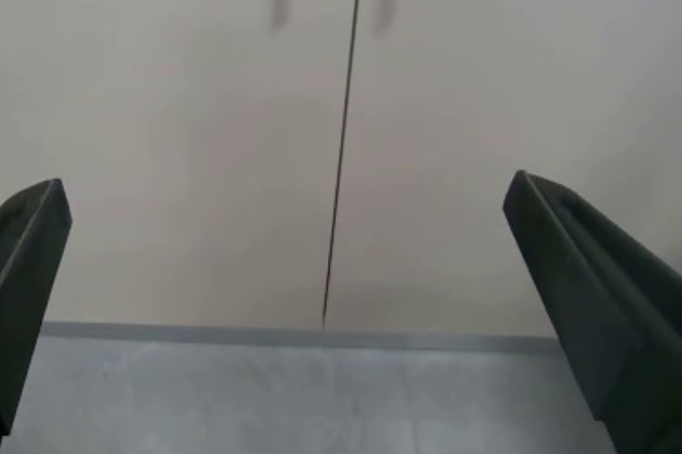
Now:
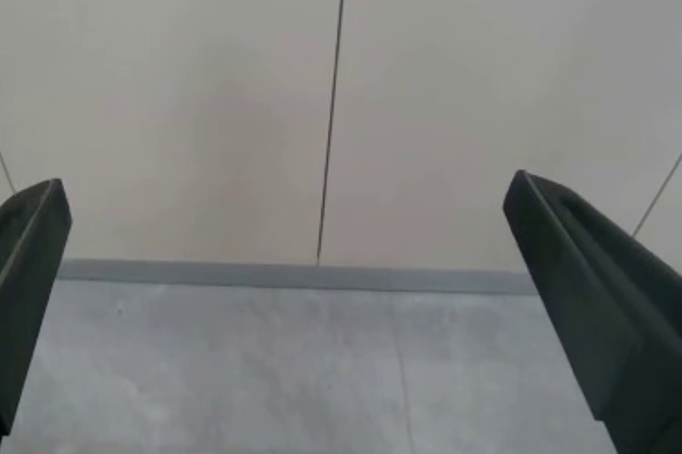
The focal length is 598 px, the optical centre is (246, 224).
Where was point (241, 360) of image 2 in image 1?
[238, 432]
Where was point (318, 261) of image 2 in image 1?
[323, 325]
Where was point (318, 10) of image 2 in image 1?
[323, 64]
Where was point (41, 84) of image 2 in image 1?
[3, 145]
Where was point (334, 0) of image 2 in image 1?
[343, 54]
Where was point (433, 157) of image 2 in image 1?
[455, 221]
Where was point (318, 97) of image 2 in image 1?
[323, 158]
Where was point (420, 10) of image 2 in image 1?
[445, 64]
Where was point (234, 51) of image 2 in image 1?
[225, 110]
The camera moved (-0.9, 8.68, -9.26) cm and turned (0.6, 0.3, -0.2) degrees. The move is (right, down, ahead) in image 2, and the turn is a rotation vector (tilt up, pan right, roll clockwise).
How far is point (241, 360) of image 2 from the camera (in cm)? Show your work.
Match in image 1: (238, 432)
Lens distortion: small
With the camera's turn undone = (238, 432) rotated by (-0.6, -0.3, 0.2) degrees = (234, 439)
Parallax in y = 439 - 360 = 79 px
Pixels from centre = 439 - 224 = 215 px
Depth = (focal length · move down - pixels from centre · move ahead) / parallax = (598 · 8.68 - 215 · (-9.26)) / 79 = (5190.64 - (-1990.9)) / 79 = 7181.54 / 79 = 90.9 cm
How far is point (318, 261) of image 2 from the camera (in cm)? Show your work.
Match in image 1: (323, 325)
Lens distortion: small
With the camera's turn undone = (323, 325) rotated by (-0.6, -0.3, 0.2) degrees = (320, 332)
Parallax in y = 332 - 261 = 71 px
Pixels from centre = 332 - 224 = 108 px
Depth = (focal length · move down - pixels from centre · move ahead) / parallax = (598 · 8.68 - 108 · (-9.26)) / 71 = (5190.64 - (-1000.08)) / 71 = 6190.72 / 71 = 87.2 cm
